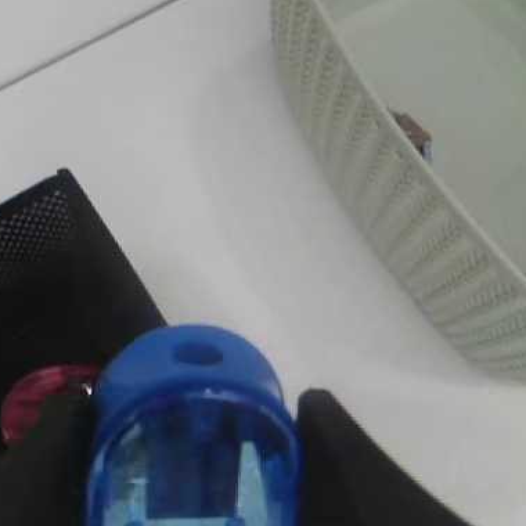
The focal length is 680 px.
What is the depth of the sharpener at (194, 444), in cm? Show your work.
True span ≈ 3.1 cm
Endpoints: (93, 444), (298, 444)
Apparent span = 298 - 93 = 205 px
Distance from the camera = focal length * true span / apparent span = 680 * 3.1 / 205 = 10.3 cm
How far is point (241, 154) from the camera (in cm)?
29.2
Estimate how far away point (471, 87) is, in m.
0.301
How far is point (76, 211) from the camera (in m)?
0.184
